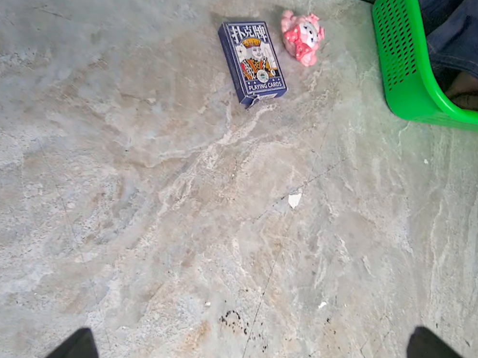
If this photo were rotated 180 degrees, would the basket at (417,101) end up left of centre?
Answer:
yes
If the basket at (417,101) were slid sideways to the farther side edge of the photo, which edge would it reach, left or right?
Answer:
left
